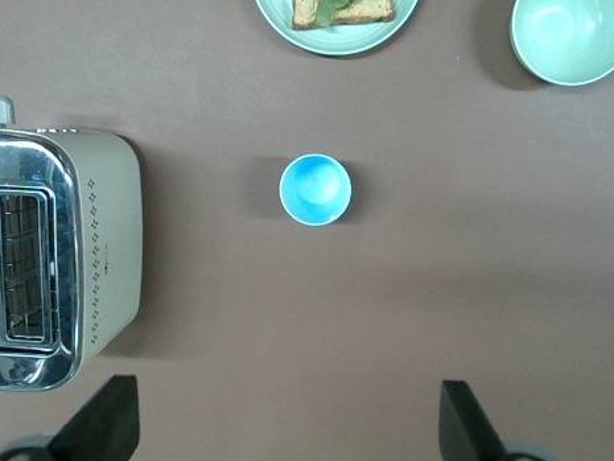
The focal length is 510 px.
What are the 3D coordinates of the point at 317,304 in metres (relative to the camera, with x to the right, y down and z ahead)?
(0.014, 0.095, 0.662)

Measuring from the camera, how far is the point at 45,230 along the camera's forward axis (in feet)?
1.57

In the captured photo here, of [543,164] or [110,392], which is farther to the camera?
[543,164]

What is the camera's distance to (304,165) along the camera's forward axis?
1.964ft

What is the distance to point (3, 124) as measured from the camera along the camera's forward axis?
507 mm

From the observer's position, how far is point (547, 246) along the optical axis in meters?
0.63

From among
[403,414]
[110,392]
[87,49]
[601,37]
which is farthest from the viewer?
[403,414]

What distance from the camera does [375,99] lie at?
1.999 ft

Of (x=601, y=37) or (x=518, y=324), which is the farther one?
(x=518, y=324)

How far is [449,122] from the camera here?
60.9 centimetres

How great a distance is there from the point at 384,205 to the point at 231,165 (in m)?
0.20

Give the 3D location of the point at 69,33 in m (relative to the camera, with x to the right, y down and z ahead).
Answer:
(-0.285, -0.236, 0.612)

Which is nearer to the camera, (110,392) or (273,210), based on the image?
(110,392)

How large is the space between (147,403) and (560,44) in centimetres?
69.0

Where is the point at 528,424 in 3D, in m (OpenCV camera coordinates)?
(0.296, 0.259, 0.678)

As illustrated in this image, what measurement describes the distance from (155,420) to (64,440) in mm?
640

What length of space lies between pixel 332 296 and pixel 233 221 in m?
0.16

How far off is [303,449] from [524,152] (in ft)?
1.59

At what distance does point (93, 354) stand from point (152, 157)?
0.792 ft

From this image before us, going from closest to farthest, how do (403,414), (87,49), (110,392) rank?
1. (110,392)
2. (87,49)
3. (403,414)

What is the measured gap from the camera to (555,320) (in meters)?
0.65

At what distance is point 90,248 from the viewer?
1.656 ft

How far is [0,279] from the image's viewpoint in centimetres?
49.2
